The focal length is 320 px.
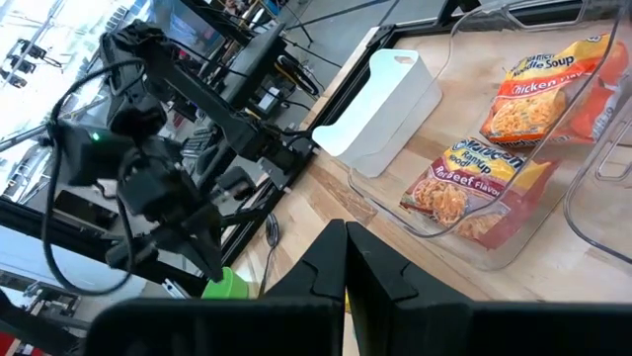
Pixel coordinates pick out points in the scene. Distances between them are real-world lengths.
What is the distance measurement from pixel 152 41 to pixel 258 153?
0.922 feet

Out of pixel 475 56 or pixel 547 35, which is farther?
pixel 475 56

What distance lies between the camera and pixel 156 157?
0.383 m

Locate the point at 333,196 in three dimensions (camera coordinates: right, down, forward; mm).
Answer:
(31, 29, 582)

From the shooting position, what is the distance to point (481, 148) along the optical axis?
1.116 feet

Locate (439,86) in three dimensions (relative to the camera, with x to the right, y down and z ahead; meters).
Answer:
(0.199, -0.151, 0.515)

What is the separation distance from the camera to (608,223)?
0.856 feet

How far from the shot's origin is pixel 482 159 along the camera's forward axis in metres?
0.325

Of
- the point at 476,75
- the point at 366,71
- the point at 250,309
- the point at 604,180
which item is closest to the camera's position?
the point at 250,309

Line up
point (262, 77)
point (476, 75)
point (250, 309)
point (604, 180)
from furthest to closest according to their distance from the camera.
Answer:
1. point (262, 77)
2. point (476, 75)
3. point (604, 180)
4. point (250, 309)

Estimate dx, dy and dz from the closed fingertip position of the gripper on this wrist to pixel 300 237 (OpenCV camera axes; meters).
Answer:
(-0.039, 0.087, 0.478)

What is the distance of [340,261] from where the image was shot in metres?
0.073

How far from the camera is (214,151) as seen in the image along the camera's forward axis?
118.8 centimetres

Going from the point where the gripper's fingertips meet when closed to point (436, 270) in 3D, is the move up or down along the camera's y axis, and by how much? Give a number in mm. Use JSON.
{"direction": "down", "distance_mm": 81}

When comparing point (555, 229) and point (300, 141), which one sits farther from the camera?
point (300, 141)

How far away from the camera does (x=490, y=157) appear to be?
1.049 feet

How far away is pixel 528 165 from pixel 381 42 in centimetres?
53.3

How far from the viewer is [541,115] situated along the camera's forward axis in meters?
0.303

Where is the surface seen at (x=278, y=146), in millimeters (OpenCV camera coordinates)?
(-81, -73, 699)

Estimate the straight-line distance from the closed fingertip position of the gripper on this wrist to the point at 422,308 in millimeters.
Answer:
60

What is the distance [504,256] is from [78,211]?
16.820ft

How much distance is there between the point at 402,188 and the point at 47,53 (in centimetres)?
487.6

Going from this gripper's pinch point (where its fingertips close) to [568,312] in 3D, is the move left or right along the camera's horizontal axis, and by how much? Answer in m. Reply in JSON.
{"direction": "right", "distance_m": 0.017}

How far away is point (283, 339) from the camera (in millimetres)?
35

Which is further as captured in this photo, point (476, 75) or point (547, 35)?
point (476, 75)

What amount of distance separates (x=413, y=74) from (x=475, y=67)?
104 millimetres

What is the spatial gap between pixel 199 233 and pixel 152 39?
40.2cm
